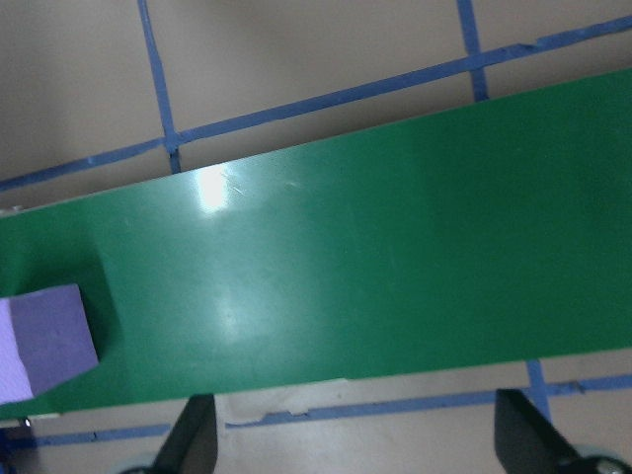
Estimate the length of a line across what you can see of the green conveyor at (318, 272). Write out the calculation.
Physical span ≈ 15.0 cm
Opposite edges: (304, 145), (331, 377)
Span in the image = √((331 − 304)² + (377 − 145)²) = 234 px
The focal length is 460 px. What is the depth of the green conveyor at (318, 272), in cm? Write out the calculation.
Depth = focal length × physical span / span in the image = 460 × 15.0 / 234 = 29.5 cm
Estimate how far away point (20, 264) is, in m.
0.335
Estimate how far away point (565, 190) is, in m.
0.260
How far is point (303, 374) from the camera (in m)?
0.299
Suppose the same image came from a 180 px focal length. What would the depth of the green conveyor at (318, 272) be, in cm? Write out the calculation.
Depth = focal length × physical span / span in the image = 180 × 15.0 / 234 = 11.5 cm
